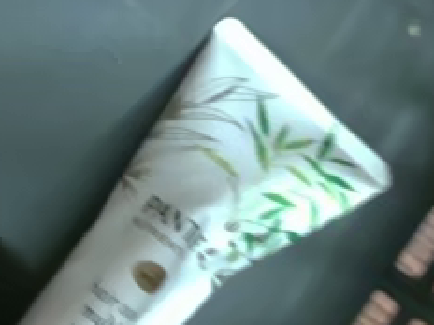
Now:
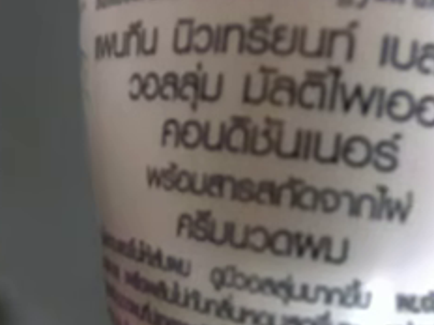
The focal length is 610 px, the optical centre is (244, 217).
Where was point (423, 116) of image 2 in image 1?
moved
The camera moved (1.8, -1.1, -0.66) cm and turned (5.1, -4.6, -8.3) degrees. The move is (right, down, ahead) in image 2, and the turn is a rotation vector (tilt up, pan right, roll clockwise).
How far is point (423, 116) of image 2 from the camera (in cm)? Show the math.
In image 1: it moved, so can't triangulate
Depth by eye ≈ 5.0 cm
